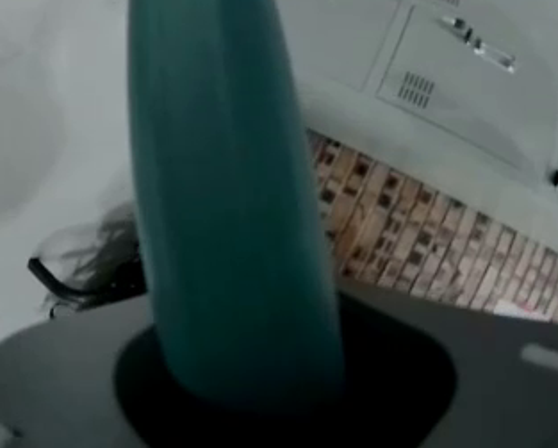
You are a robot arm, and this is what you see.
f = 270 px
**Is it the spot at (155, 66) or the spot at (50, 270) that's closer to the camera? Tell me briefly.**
Should be the spot at (155, 66).

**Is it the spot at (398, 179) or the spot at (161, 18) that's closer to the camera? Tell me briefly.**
Should be the spot at (161, 18).

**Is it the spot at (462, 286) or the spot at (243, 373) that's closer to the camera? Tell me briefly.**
Should be the spot at (243, 373).

